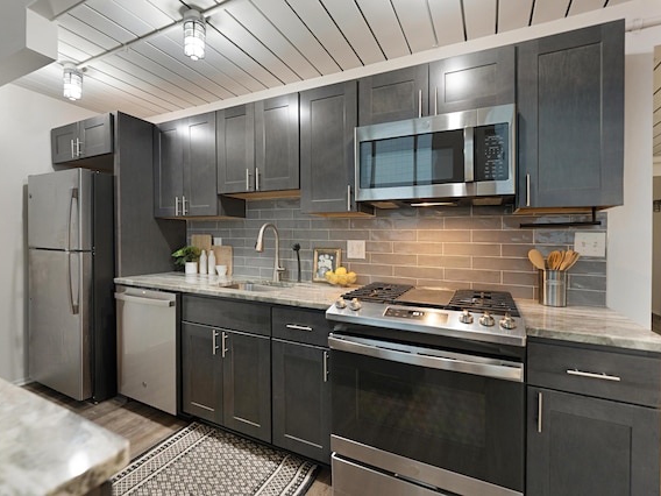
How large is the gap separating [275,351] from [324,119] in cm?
146

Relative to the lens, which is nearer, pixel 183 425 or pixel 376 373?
pixel 376 373

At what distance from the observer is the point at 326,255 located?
258 cm

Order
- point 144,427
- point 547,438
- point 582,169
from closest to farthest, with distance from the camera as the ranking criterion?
1. point 547,438
2. point 582,169
3. point 144,427

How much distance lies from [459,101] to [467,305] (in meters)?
1.07

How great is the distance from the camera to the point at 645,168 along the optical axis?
5.81 feet

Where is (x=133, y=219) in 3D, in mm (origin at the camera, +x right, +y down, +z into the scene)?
(-1587, -229, 2751)

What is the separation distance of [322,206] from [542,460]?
5.41 feet

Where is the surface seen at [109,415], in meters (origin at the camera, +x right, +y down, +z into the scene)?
(-1.60, 1.21, 2.49)

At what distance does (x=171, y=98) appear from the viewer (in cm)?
301

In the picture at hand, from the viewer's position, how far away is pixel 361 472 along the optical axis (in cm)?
166

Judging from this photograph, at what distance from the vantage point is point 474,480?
4.74 ft

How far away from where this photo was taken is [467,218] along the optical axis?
7.00ft

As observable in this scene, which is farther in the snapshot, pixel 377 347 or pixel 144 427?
pixel 144 427

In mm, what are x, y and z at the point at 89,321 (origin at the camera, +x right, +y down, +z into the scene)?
(-1804, 552, 2552)

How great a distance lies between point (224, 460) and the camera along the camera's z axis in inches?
79.0

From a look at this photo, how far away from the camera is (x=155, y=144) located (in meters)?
2.91

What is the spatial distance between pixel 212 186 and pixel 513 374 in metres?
2.31

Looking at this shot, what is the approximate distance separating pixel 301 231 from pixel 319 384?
1.20 meters

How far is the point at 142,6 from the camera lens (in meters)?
1.79

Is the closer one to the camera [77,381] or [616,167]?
[616,167]

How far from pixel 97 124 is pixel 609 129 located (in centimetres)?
335

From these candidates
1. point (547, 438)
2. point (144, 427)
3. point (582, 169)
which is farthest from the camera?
point (144, 427)
